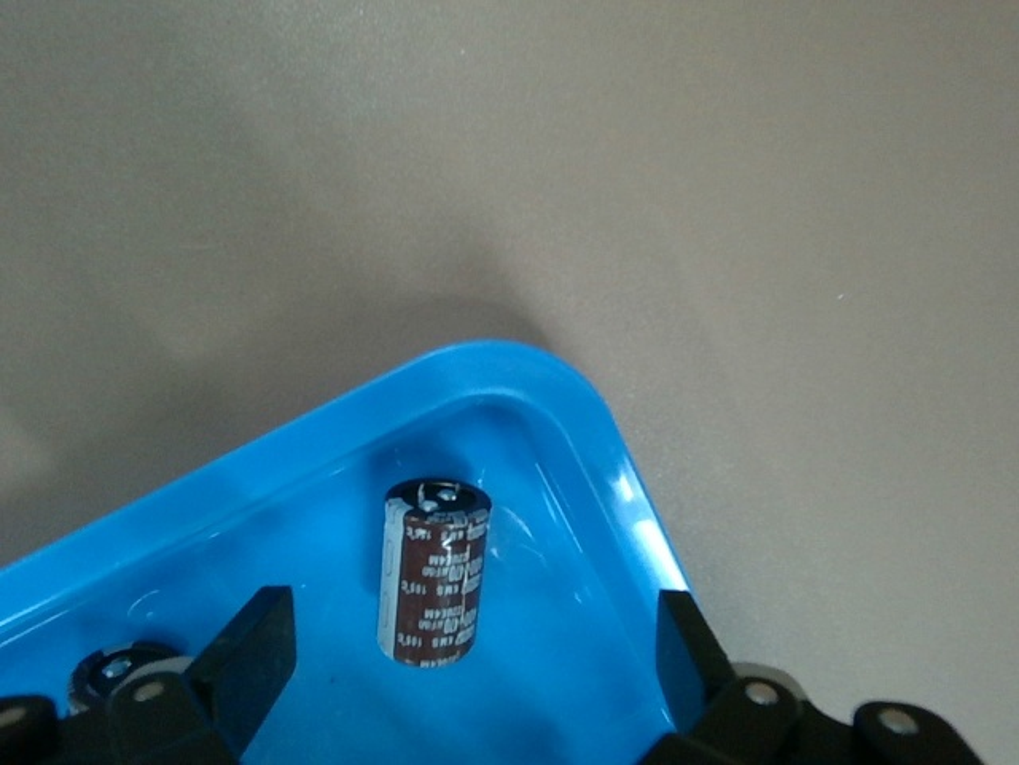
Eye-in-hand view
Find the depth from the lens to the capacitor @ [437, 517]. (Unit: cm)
~16.3 centimeters

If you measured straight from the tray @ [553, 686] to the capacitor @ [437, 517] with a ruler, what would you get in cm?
~9.2 centimeters

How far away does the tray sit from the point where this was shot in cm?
~21.3 centimeters

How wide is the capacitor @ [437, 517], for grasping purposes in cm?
~2.7 centimeters

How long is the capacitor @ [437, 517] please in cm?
~5.2 centimeters

